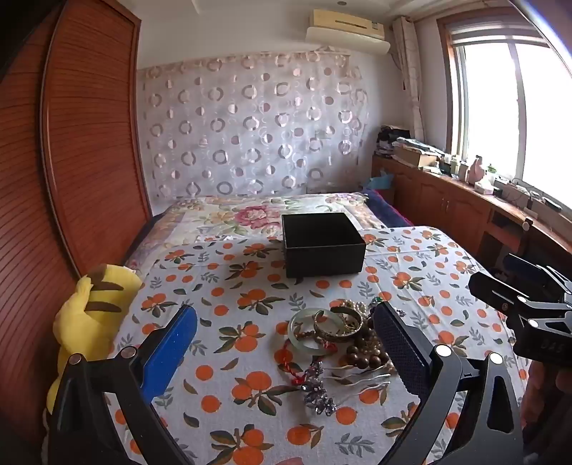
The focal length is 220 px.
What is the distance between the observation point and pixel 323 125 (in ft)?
6.393

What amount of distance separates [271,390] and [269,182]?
2.143 meters

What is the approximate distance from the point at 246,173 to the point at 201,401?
6.992 feet

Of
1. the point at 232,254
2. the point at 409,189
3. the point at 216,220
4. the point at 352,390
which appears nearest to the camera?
the point at 352,390

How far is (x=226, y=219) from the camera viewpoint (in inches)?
48.43

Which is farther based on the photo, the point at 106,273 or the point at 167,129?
the point at 167,129

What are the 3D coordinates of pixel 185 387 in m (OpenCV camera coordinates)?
(-0.111, 0.158, 0.185)

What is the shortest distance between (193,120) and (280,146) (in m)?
0.910

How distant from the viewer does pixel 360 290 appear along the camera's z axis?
320mm

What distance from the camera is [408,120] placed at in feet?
5.847

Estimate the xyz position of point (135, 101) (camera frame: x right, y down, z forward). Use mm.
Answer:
(-894, -843, 868)

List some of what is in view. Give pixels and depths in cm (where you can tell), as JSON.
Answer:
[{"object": "wooden wardrobe", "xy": [72, 142]}, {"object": "floral bedspread", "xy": [250, 214], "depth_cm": 128.0}, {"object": "gold bangle", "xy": [341, 322]}, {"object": "pale jade bangle", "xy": [304, 330]}, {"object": "yellow striped plush toy", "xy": [89, 322]}]

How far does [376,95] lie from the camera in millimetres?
1828

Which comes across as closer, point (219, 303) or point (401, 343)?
point (401, 343)

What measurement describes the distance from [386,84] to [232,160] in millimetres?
1900

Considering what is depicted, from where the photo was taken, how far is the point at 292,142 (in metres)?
2.014

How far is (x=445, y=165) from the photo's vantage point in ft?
4.860

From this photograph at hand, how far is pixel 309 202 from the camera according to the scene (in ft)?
4.602
